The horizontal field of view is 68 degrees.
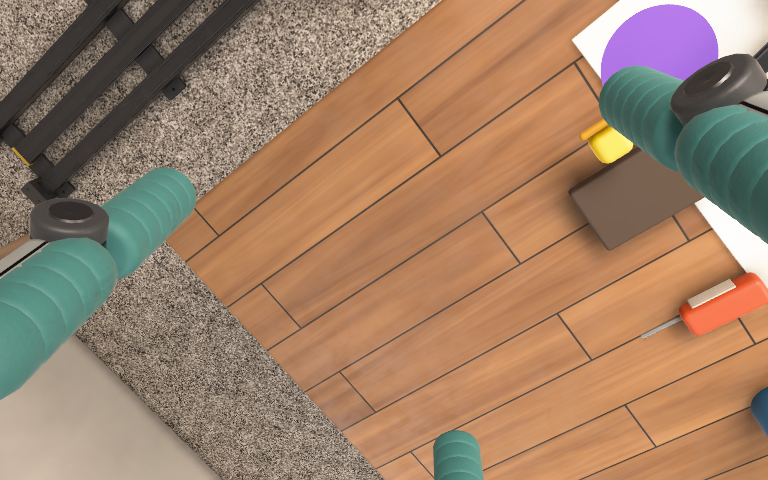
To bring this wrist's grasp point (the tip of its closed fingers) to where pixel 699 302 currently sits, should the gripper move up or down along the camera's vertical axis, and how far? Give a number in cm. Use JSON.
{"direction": "down", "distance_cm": 6.3}

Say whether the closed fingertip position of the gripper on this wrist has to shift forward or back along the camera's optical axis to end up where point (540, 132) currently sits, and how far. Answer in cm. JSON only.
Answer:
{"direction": "forward", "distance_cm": 44.5}

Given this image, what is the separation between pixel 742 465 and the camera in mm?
739

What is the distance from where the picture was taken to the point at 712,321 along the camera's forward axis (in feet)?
2.090

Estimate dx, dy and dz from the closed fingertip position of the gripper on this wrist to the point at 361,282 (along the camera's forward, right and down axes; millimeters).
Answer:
(545, -37, 46)

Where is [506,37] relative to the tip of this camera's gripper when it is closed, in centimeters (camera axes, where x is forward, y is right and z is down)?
(41.3, 11.6, -21.3)

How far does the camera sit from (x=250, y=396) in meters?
1.785

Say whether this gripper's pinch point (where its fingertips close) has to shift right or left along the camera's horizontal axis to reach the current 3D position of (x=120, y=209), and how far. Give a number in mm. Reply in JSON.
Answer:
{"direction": "left", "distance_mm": 69}

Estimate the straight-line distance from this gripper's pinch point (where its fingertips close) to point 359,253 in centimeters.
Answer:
53.1

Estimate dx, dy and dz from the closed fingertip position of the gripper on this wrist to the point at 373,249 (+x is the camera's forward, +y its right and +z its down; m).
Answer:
(0.525, -0.021, 0.005)

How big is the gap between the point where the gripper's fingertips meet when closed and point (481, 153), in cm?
48.3

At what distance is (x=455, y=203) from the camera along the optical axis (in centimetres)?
65.5

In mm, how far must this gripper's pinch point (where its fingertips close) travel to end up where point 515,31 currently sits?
480

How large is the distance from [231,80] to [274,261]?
84.3 centimetres

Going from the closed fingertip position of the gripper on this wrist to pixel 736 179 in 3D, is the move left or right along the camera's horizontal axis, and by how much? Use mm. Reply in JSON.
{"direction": "right", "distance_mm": 42}

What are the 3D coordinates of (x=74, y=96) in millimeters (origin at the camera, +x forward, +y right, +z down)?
(1450, -787, -365)

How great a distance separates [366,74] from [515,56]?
0.157 m

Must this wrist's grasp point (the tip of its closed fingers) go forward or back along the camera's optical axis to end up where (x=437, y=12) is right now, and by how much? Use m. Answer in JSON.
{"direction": "forward", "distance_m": 0.413}

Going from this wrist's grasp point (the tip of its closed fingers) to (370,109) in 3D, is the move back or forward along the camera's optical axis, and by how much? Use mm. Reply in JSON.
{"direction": "forward", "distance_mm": 460}

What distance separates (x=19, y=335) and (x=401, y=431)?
0.750m
